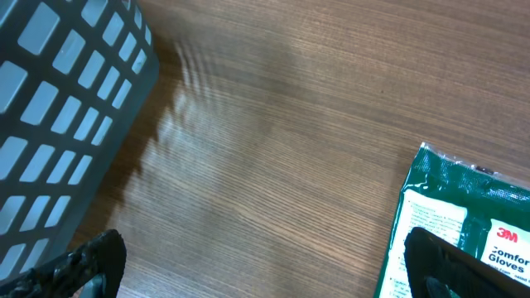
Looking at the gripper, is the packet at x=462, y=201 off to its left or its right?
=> Right
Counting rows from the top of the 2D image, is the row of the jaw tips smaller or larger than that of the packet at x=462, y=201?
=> Larger
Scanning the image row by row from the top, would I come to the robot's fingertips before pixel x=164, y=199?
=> No
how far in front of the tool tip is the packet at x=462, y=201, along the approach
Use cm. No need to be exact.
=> 12 centimeters
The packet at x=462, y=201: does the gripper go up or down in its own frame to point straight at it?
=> Down
